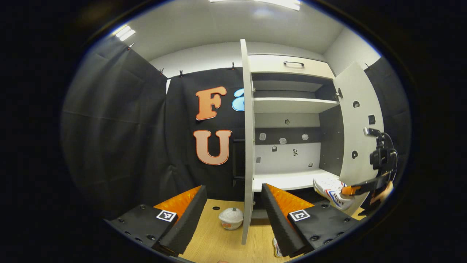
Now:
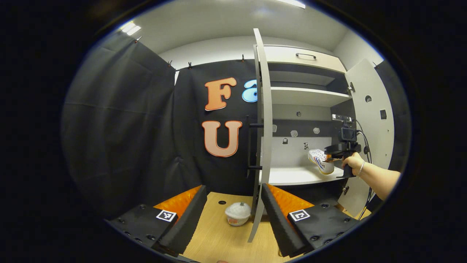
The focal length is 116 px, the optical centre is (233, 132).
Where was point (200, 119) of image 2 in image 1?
[192, 128]
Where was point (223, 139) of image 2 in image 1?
[214, 148]
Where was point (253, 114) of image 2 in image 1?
[242, 123]
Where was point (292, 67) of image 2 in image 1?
[279, 76]
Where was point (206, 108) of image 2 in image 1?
[197, 117]
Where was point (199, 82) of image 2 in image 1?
[190, 91]
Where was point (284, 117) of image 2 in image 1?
[273, 125]
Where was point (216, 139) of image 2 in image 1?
[207, 148]
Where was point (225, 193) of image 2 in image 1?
[218, 199]
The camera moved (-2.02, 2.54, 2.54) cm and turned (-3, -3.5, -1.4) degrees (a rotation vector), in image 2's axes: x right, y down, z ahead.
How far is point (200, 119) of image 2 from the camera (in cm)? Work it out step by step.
Same point in image 1: (192, 128)
Lens distortion: small
Corrected for the turn = (192, 128) rotated by (3, 3.5, 1.4) degrees = (200, 121)
Disparity in y = 121 - 119 = 2 px, too small to triangulate
Estimated depth ~ 91.4 cm
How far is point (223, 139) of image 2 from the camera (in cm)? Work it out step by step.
Same point in image 1: (214, 148)
Lens distortion: small
Corrected for the turn = (214, 148) rotated by (3, 3.5, 1.4) degrees = (221, 141)
Disparity in x = 221 - 223 = -2 px, too small to triangulate
Estimated depth ~ 86.4 cm
